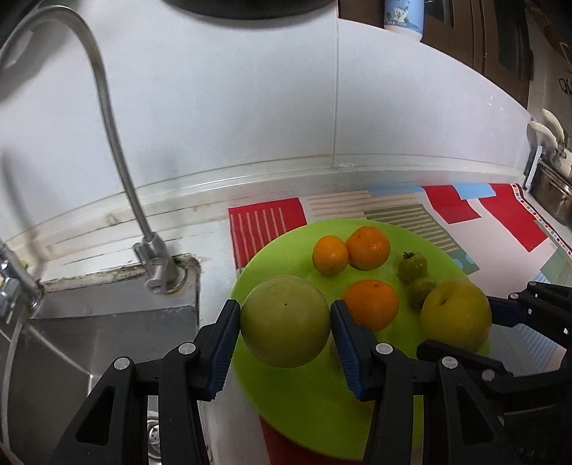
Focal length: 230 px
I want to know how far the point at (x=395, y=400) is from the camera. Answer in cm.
4.9
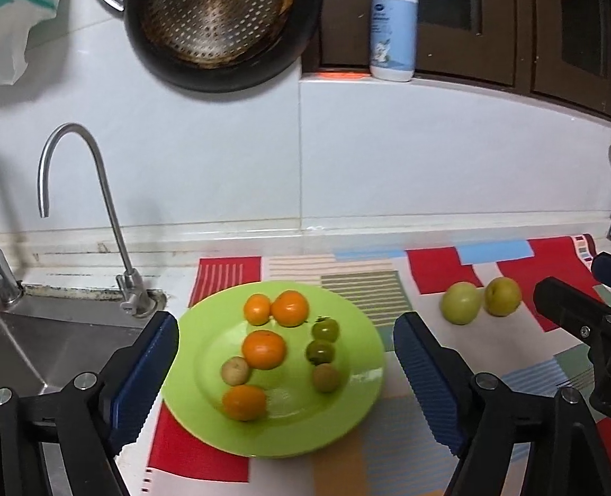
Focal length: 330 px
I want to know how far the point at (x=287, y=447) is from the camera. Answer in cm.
22.1
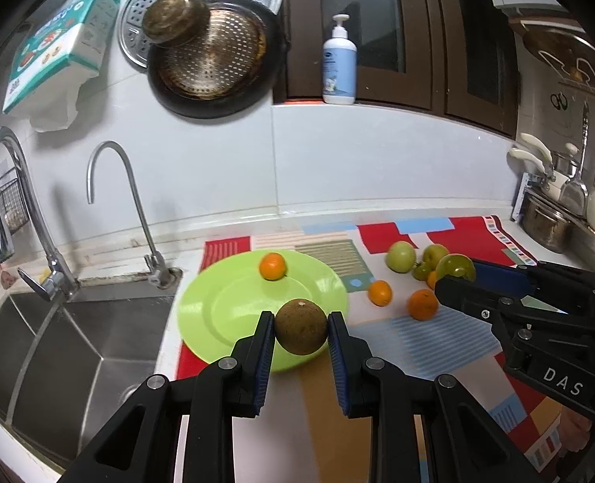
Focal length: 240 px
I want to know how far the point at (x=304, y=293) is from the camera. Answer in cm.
32.3
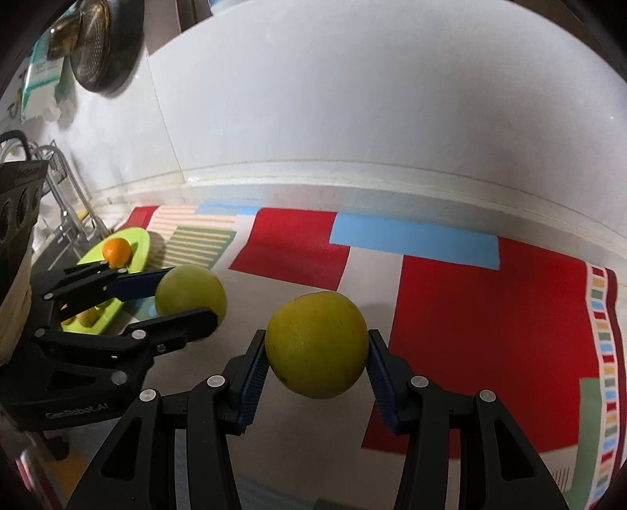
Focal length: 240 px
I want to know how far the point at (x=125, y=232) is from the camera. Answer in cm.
27.5
